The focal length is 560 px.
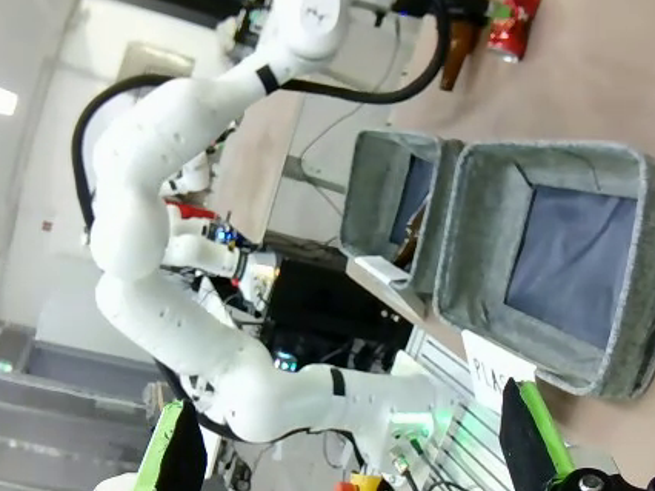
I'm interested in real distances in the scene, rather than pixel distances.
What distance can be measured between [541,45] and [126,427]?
502.6 cm

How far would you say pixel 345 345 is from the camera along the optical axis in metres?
2.302

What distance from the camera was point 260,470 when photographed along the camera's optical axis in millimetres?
3892

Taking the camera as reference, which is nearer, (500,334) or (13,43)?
(500,334)

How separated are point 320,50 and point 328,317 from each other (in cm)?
153.0

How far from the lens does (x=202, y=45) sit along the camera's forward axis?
561.5cm

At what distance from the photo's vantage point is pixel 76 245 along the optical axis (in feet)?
18.371

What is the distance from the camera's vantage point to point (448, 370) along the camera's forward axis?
969mm

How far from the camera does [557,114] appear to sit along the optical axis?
0.674 meters

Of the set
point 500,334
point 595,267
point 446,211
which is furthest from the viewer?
point 446,211

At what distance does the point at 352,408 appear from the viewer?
0.949 meters

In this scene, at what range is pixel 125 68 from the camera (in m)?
5.407

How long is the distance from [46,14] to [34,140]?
1.381 meters

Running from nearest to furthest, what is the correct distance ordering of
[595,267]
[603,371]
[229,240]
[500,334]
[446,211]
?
1. [603,371]
2. [595,267]
3. [500,334]
4. [446,211]
5. [229,240]

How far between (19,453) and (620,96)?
15.365 ft

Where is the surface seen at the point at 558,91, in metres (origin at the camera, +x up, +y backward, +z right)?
(0.206, -0.679, 0.304)

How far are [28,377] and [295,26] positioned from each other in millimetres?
5155

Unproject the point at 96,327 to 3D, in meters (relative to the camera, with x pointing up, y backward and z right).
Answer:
(-0.878, -5.783, -2.557)

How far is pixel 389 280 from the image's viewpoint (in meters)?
0.812

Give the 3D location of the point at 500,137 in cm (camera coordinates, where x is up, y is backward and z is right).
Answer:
(15.9, -78.3, 25.2)

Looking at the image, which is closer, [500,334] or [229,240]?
[500,334]

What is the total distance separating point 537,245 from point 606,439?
0.821 ft
